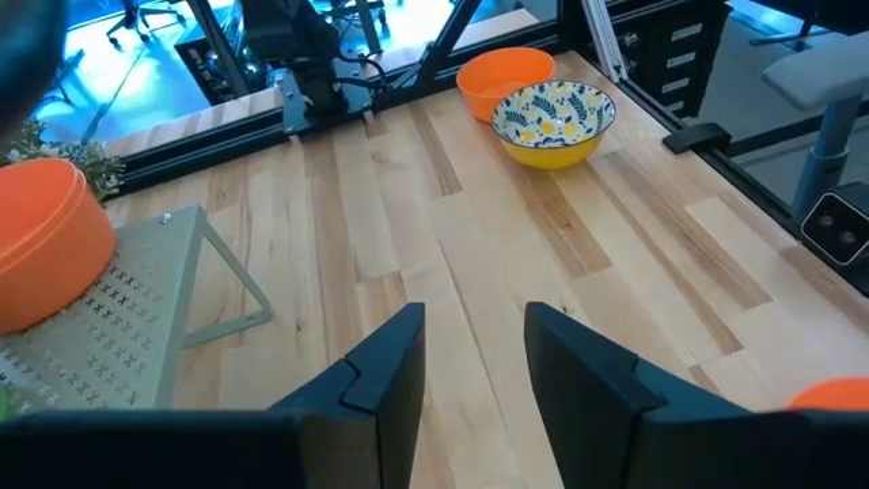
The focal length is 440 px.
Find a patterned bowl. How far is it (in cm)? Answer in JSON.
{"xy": [553, 117], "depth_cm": 48.7}
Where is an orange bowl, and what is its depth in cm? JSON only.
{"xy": [508, 68], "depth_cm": 57.2}
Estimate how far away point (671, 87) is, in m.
0.690
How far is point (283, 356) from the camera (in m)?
0.380
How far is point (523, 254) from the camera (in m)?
0.400
